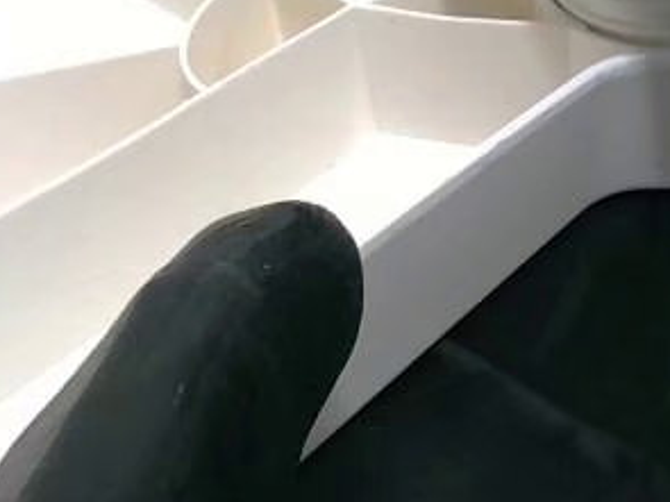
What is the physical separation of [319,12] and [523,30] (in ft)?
0.159

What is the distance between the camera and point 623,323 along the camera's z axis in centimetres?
15.6

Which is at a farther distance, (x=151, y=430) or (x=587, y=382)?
(x=587, y=382)

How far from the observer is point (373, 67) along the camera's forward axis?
18.4cm

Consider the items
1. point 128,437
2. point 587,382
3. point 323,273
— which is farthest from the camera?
point 587,382

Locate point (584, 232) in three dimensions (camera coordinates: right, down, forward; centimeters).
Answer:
(4.8, -0.3, 17.3)

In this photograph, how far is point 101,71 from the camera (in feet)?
0.611

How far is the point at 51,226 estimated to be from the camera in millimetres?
159

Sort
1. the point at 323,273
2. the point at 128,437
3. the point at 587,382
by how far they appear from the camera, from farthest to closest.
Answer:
the point at 587,382
the point at 323,273
the point at 128,437

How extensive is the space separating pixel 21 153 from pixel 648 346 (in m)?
0.128

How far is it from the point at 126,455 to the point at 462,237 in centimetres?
8.9

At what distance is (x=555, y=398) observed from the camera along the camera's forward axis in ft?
0.488

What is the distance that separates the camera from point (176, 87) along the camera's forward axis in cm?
19.0

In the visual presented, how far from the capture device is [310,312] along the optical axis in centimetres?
8.6

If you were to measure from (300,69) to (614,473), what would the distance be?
9.3 cm

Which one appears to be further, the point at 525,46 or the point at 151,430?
the point at 525,46

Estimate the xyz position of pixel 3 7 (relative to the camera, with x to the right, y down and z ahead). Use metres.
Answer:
(-0.092, -0.069, 0.274)

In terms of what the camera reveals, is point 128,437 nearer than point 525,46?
Yes

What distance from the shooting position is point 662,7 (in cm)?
14.7

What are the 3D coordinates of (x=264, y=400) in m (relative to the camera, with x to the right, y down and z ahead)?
(-0.005, 0.012, 0.075)

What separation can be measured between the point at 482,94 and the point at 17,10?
155 millimetres

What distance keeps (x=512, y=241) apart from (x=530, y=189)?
10mm

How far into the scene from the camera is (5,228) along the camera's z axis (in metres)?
0.154
